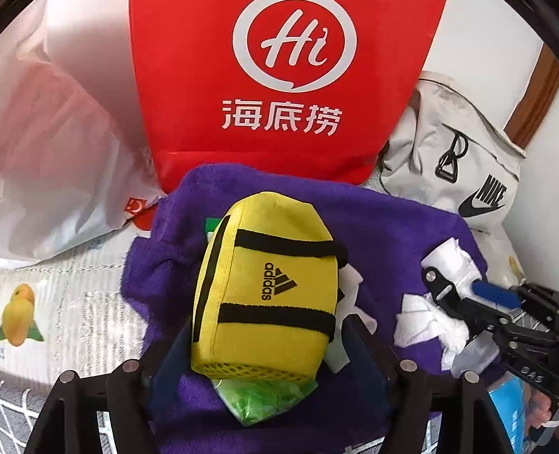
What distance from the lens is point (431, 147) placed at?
0.229 metres

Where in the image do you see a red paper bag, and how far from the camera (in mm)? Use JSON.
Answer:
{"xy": [284, 76], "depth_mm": 150}

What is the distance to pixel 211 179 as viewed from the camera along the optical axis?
0.199 meters

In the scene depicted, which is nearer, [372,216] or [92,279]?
[92,279]

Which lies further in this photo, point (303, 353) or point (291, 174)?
point (291, 174)

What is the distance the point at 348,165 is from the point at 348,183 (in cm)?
2.0

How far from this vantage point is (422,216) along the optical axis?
24.0 cm

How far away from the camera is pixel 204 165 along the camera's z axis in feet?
0.661

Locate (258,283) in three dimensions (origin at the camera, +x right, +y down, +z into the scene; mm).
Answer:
(-10, 27, 111)

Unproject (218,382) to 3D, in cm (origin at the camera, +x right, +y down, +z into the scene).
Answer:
(-3.5, 8.8, 11.4)

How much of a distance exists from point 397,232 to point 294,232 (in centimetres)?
16.3

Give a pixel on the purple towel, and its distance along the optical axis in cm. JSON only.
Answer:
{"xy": [390, 233], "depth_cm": 23.9}

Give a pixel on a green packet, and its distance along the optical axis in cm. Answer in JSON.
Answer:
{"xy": [261, 393], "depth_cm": 11.4}

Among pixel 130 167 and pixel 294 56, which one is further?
pixel 130 167

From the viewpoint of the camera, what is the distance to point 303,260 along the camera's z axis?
0.124 metres

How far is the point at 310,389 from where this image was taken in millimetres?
118

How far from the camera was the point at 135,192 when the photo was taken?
20.4 cm

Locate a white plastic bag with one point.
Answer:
[39, 147]

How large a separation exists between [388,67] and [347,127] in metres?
0.068

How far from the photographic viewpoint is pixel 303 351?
10.0cm

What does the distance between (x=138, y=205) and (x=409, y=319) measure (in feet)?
0.888
